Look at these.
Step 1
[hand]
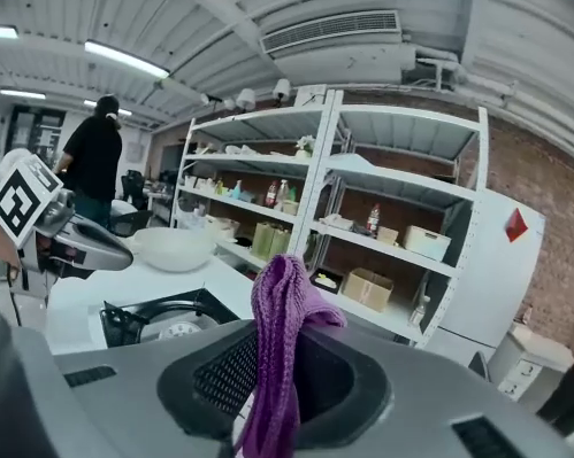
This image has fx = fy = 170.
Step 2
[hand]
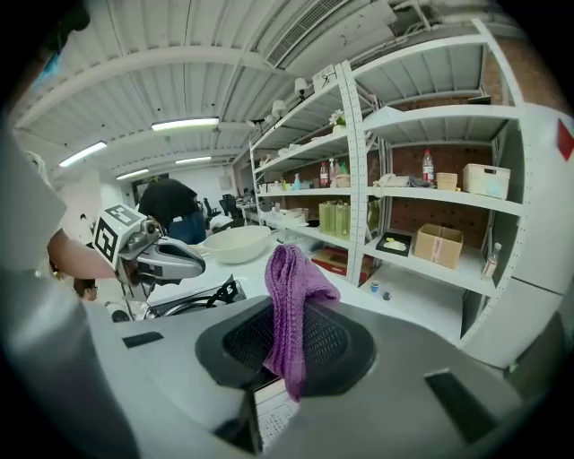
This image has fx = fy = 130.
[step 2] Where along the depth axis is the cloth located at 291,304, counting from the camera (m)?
The distance from the camera to the cloth located at 291,304 is 0.09 m.

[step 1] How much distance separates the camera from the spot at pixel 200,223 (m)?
The distance from the camera to the spot at pixel 200,223 comes out to 1.84 m.

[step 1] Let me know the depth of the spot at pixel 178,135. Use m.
The spot at pixel 178,135 lies at roughly 3.46 m from the camera.

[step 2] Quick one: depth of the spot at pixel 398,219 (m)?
The spot at pixel 398,219 lies at roughly 1.14 m from the camera.

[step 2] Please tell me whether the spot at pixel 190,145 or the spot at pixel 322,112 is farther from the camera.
Checking the spot at pixel 190,145 against the spot at pixel 322,112, the farther from the camera turns out to be the spot at pixel 190,145.

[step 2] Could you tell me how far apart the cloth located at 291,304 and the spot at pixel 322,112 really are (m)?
The distance from the cloth located at 291,304 to the spot at pixel 322,112 is 1.72 m.

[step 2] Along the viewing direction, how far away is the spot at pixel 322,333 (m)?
The spot at pixel 322,333 sits 0.07 m from the camera.

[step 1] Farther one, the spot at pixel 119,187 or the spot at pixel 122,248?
Comparing how far the spot at pixel 119,187 and the spot at pixel 122,248 are from the camera, the farther is the spot at pixel 119,187.

